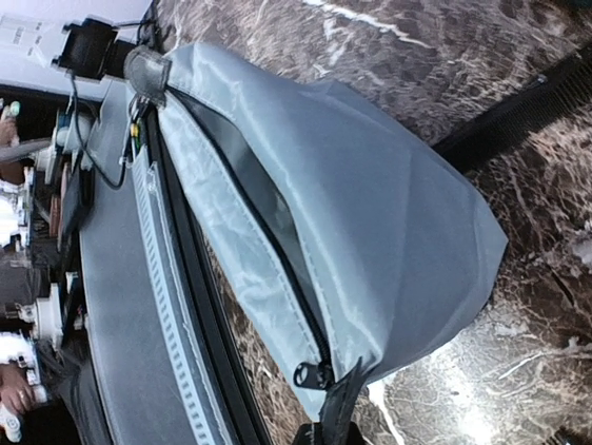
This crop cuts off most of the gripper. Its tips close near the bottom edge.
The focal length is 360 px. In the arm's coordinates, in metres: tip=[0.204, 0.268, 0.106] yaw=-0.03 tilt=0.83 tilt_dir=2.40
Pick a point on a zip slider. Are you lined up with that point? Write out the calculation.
Zip slider: at (312, 373)
Going straight down, the gripper lands at: (451, 367)
Offset right in the image: about -0.008 m
Offset up in the image: about 0.018 m
Image right, in the arm's axes = (cos(yaw), sin(yaw)) = (cos(-0.03), sin(-0.03)) = (1.000, -0.030)
Image up, in the arm's axes = (-sin(yaw), cos(yaw)) = (0.030, 1.000)
Move = offset right * image right + offset up * image up = -0.008 * (1.000, -0.030) + 0.018 * (0.030, 1.000) = (-0.007, 0.018) m
New position = tip + move = (0.204, 0.268) + (-0.007, 0.018) = (0.197, 0.286) m
Length of the move = sqrt((-0.007)^2 + 0.018^2) = 0.019 m
Lined up (within 0.02 m)? 0.019 < 0.02, so yes
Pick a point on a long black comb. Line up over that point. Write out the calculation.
Long black comb: at (590, 74)
Going straight down, the gripper lands at: (451, 367)
Offset right in the image: about 0.080 m
Offset up in the image: about 0.134 m
Image right, in the arm's axes = (cos(yaw), sin(yaw)) = (cos(-0.03), sin(-0.03)) = (1.000, -0.030)
Image up, in the arm's axes = (-sin(yaw), cos(yaw)) = (0.030, 1.000)
Move = offset right * image right + offset up * image up = 0.080 * (1.000, -0.030) + 0.134 * (0.030, 1.000) = (0.084, 0.132) m
New position = tip + move = (0.204, 0.268) + (0.084, 0.132) = (0.288, 0.400) m
Length of the move = sqrt(0.084^2 + 0.132^2) = 0.156 m
Lined up to begin with (within 0.02 m)? 0.156 >= 0.02, so no
